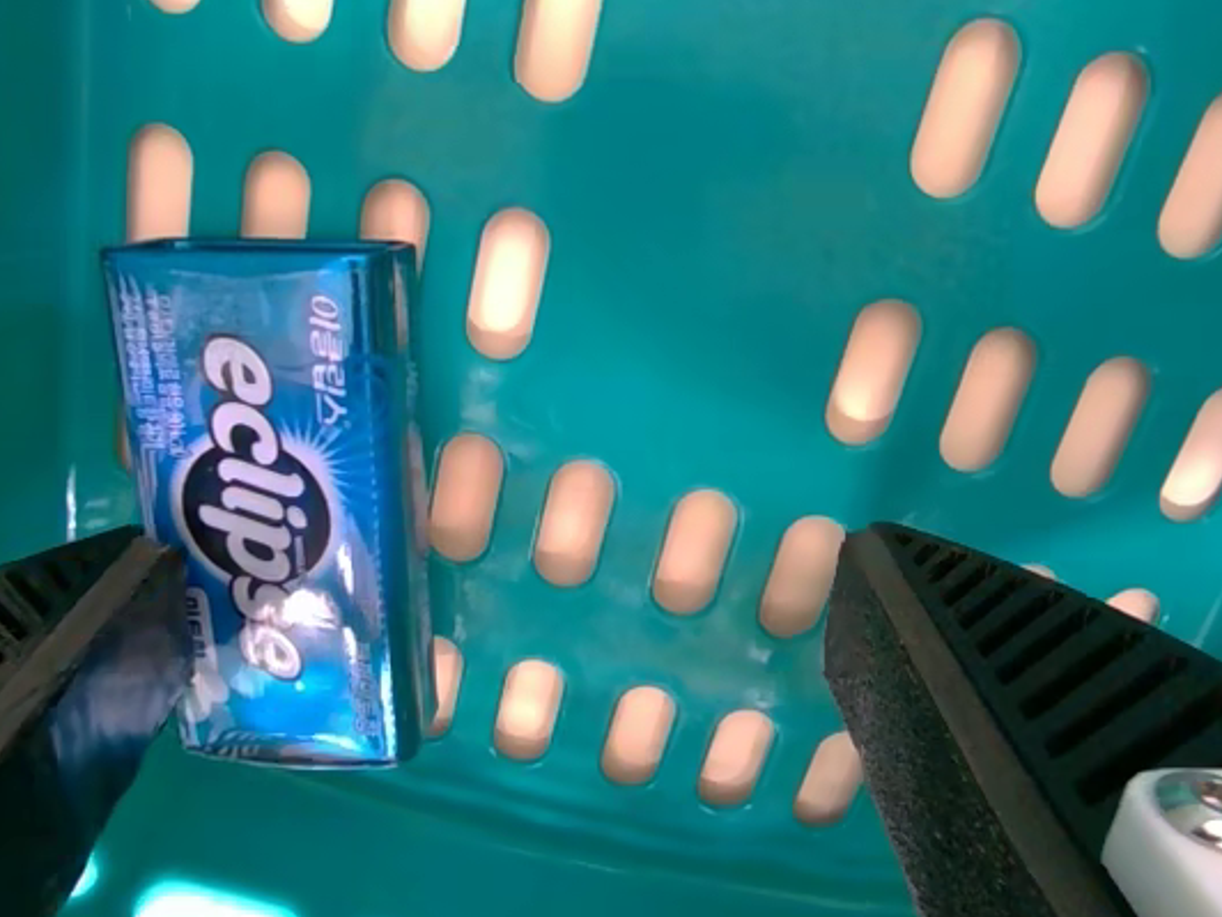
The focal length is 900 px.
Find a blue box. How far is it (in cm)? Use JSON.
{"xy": [263, 350], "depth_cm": 11.6}
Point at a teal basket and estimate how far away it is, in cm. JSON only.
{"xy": [917, 233], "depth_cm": 12.8}
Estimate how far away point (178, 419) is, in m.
0.120
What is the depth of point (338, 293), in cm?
11.3
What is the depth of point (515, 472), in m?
0.144
